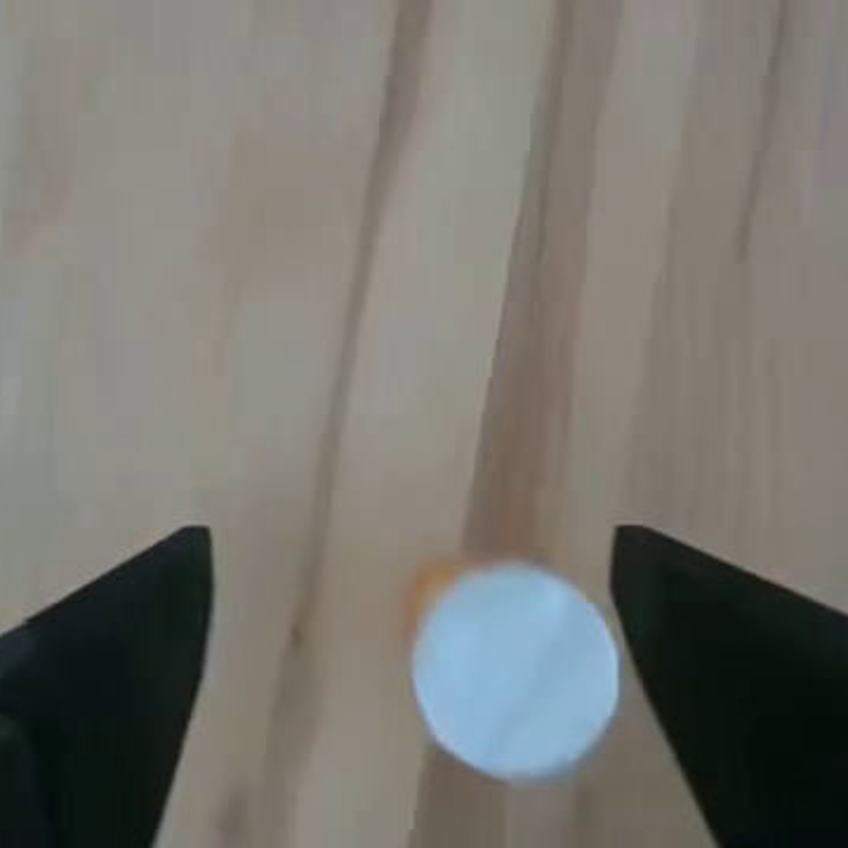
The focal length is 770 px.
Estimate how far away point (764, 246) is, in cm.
24.6
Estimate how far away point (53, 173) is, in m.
0.241
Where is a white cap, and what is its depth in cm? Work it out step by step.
Pixel: (517, 656)
Edge pixels: (421, 624), (609, 718)
Size in the image = √((609 − 421)² + (718 − 624)²) = 210 px
Physical size ≈ 4.7 cm
Distance from the camera = focal length × physical size ÷ size in the image = 770 × 4.7 ÷ 210 = 17.2 cm
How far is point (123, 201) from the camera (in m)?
0.241
